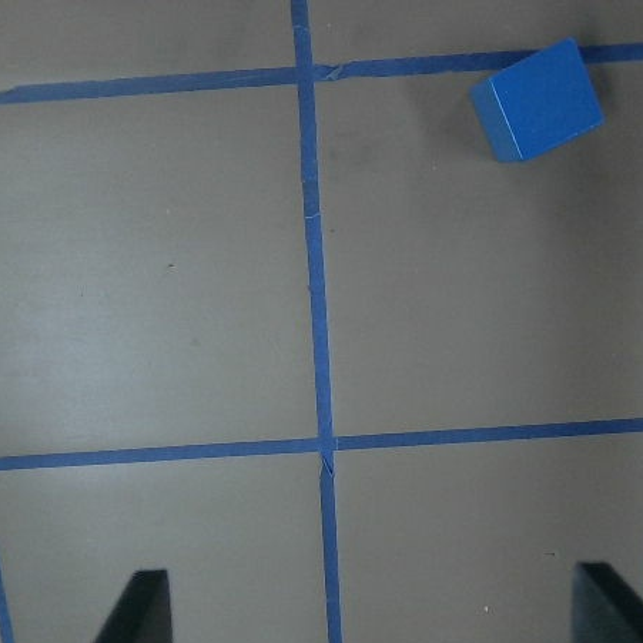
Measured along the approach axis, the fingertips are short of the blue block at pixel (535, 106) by 21.3cm.
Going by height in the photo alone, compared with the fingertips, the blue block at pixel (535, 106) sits higher.
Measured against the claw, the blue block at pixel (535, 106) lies right.
